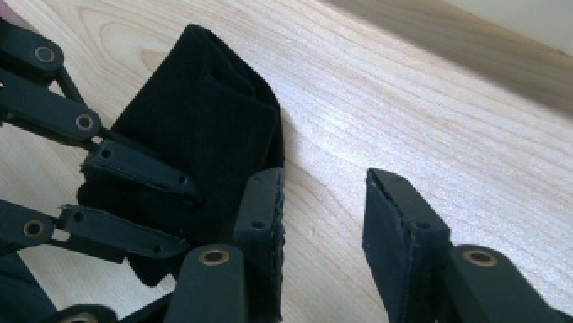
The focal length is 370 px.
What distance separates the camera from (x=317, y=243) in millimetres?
150

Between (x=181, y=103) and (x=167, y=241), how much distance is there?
5.2 centimetres

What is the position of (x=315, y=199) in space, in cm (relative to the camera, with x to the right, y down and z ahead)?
(1.3, 1.6, 15.6)

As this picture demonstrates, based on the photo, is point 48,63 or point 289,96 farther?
point 289,96

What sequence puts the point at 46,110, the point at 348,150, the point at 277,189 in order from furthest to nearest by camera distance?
the point at 348,150 > the point at 46,110 > the point at 277,189

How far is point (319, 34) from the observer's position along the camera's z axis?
0.596ft

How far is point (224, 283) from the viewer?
0.06m

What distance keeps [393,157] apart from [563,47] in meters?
0.07

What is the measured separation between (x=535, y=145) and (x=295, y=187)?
9.5 centimetres

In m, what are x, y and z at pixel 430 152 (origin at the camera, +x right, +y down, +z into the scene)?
(0.059, -0.004, 0.148)

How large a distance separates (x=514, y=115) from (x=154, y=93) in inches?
5.64

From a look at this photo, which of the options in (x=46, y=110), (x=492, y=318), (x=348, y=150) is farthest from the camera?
(x=348, y=150)

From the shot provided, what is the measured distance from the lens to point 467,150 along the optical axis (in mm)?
144

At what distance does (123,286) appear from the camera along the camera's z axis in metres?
0.17

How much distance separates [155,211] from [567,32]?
0.535 ft

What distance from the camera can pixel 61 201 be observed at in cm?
19.9

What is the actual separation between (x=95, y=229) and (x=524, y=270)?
0.15 metres

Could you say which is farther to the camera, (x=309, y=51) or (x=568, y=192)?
(x=309, y=51)

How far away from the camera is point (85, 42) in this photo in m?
0.23

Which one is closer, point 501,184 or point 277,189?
point 277,189

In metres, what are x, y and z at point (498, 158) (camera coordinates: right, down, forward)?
(0.082, -0.001, 0.139)

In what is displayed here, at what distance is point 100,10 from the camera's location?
0.24 metres

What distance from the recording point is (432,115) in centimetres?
15.2
